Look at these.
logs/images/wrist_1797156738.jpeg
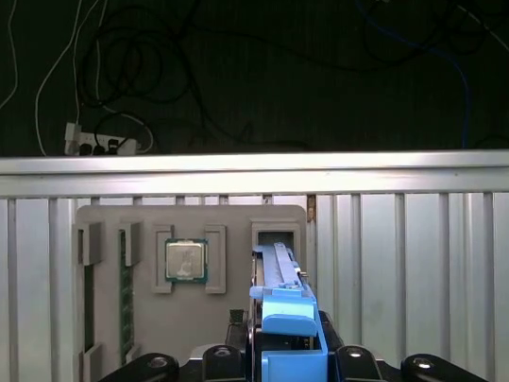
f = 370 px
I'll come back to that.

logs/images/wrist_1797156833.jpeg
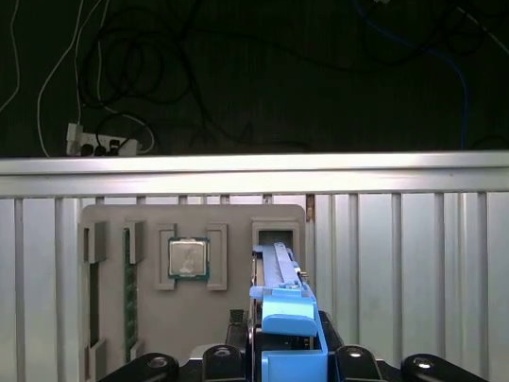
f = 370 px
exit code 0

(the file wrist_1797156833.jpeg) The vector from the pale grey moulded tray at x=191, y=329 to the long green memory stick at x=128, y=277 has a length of 3.0 inches.
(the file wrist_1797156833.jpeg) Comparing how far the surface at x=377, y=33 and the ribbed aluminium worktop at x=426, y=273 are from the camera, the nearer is the ribbed aluminium worktop at x=426, y=273.
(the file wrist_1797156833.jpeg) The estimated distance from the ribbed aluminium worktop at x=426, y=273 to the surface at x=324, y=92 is 36.3 inches.
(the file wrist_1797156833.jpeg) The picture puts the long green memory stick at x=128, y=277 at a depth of 13.1 inches.
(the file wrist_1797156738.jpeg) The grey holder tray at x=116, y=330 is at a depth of 13.4 inches.
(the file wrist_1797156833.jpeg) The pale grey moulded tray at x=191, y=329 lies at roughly 13.8 inches from the camera.
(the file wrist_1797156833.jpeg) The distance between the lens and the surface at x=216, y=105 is 47.0 inches.
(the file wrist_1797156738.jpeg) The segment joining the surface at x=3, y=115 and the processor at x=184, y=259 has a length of 48.0 inches.
